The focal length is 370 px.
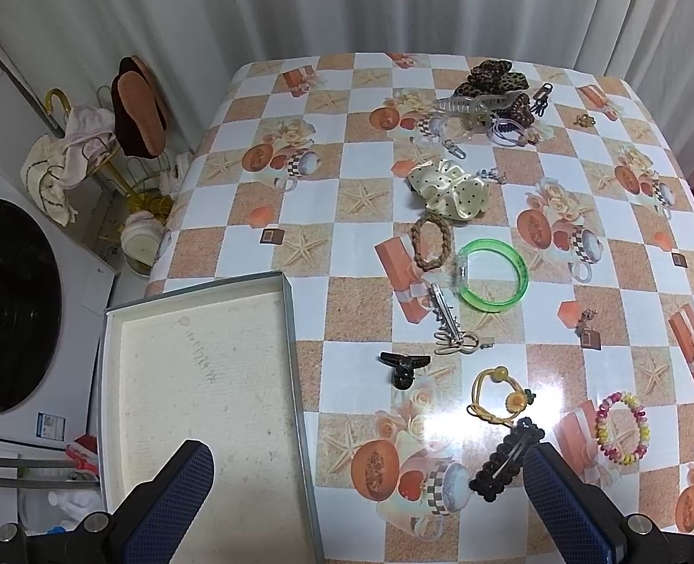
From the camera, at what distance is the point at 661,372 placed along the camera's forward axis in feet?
0.926

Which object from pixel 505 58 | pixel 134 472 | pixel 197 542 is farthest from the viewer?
pixel 505 58

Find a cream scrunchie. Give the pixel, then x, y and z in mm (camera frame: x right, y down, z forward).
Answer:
[448,192], at (103, -95, 367)

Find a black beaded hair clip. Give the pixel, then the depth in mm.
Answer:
(506, 460), 269 mm

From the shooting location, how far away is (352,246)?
38.7 centimetres

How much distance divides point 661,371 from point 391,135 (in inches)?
17.02

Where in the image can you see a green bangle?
(493, 283)

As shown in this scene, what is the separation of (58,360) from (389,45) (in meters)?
1.155

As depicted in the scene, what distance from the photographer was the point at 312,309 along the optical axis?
1.176 feet

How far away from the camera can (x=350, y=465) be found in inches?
11.38

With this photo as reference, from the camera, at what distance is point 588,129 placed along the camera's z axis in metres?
0.449

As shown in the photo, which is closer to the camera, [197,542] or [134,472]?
[197,542]

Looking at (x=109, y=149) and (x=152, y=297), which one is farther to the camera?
(x=109, y=149)

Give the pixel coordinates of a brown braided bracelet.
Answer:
[433,243]

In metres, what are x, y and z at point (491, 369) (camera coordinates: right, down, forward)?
(0.130, 0.076, 0.308)

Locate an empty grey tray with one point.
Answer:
(207, 437)

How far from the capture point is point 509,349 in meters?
0.318

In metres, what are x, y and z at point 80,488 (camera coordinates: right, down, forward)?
(-0.652, 0.454, 0.610)

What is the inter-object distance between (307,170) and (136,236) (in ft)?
2.183

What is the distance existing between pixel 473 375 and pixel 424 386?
0.046 m

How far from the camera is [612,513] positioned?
0.057 m

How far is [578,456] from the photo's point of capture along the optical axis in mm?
263

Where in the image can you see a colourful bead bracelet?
(622,427)
